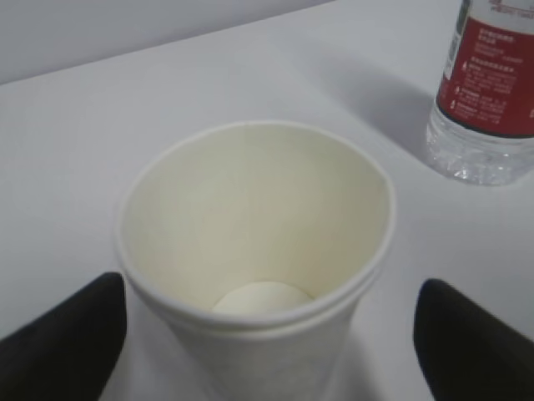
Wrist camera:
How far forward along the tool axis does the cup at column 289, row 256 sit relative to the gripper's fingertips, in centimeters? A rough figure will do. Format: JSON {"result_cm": 4}
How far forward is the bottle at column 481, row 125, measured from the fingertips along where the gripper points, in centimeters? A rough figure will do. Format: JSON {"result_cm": 10}
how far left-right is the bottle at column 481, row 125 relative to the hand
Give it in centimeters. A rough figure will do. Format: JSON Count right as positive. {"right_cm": 10}
